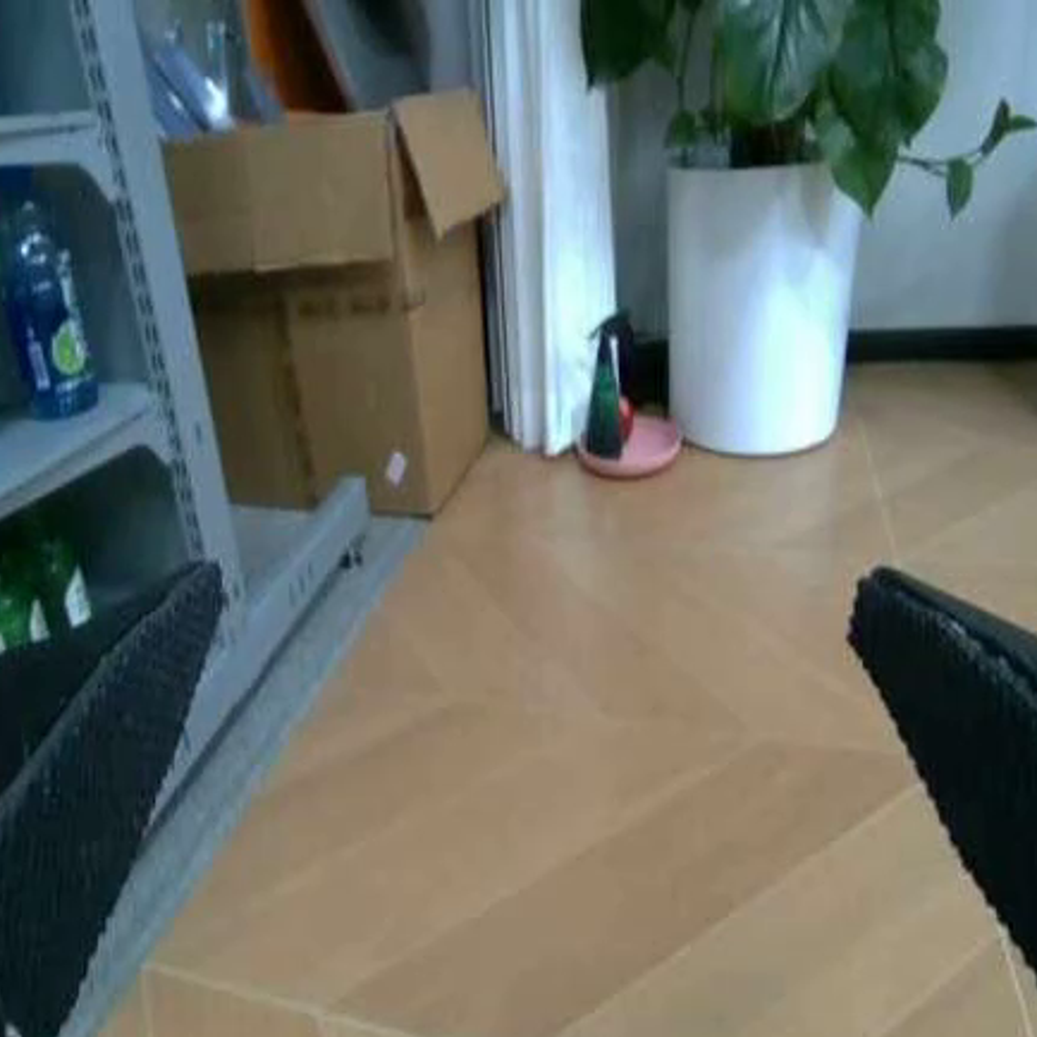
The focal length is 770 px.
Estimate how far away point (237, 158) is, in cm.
130.6
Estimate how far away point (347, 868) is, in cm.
85.6
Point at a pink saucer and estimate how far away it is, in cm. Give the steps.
Location: (653, 448)
Edges: (589, 470), (678, 429)
Size in pixels = √((678 - 589)² + (470 - 429)²) = 98 px
True size ≈ 21.0 cm
Distance = focal length · true size / size in pixels = 770 · 21.0 / 98 = 165.0 cm
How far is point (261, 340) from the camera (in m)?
1.441
